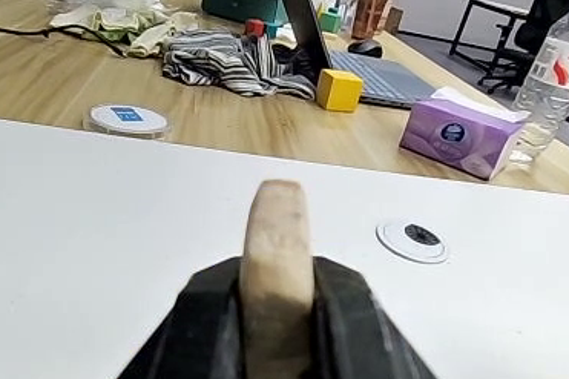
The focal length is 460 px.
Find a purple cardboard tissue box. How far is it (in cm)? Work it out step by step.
Position in the image: (454, 129)
Opposite edges: (410, 113), (510, 148)
Size in pixels = sqrt((510 - 410)^2 + (148 - 113)^2) = 106 px
Actual size ≈ 11.8 cm
Distance = focal length * actual size / size in pixels = 460 * 11.8 / 106 = 51.2 cm
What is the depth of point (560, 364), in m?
0.278
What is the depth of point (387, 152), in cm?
56.0
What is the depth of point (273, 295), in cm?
7.5
